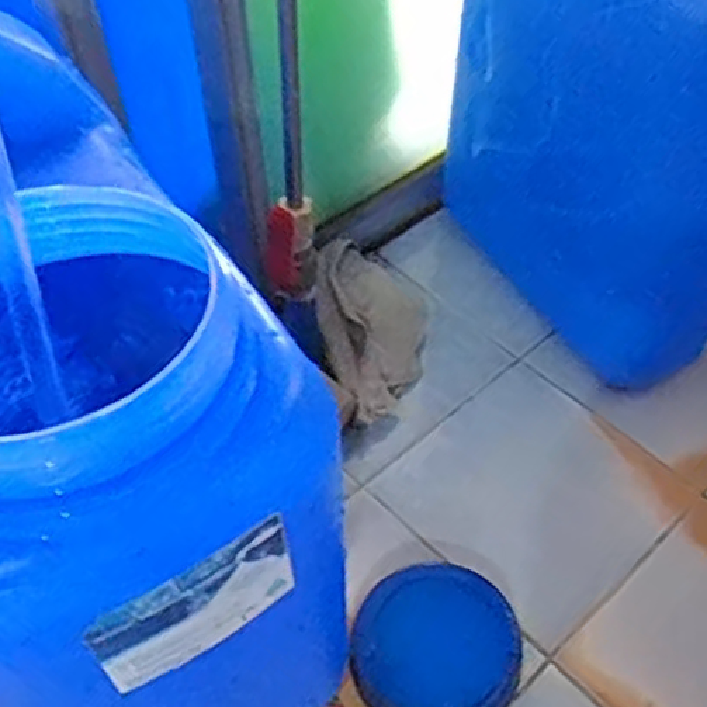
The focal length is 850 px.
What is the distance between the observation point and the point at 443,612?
1.978 ft

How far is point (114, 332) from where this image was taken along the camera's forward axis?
369 millimetres

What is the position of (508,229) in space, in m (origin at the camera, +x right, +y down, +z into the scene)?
(0.146, -0.115, 0.797)

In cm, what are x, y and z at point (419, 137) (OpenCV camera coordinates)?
(10.2, -32.9, 130.6)

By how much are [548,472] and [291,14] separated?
44.4 cm

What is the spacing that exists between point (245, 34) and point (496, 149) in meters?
0.255

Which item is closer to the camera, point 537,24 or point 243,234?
point 537,24

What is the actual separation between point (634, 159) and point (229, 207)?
331mm

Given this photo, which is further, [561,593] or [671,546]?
[561,593]

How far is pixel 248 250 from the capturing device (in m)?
0.729

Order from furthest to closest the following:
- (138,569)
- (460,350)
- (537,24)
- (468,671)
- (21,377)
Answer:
(460,350), (537,24), (468,671), (21,377), (138,569)

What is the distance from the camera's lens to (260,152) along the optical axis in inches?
26.50

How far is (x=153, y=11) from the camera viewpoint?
62.9cm

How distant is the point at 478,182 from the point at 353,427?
263 mm

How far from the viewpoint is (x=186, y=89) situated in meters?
0.660

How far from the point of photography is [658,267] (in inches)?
29.77

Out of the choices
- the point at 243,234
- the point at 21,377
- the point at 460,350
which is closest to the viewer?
the point at 21,377

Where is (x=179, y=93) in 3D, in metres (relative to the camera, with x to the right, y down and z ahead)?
(-0.133, -0.199, 0.666)

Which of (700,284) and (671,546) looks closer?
(671,546)

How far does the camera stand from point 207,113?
26.20 inches

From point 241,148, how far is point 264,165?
0.022 m

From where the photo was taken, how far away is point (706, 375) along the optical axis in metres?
0.757

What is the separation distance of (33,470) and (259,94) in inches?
18.18
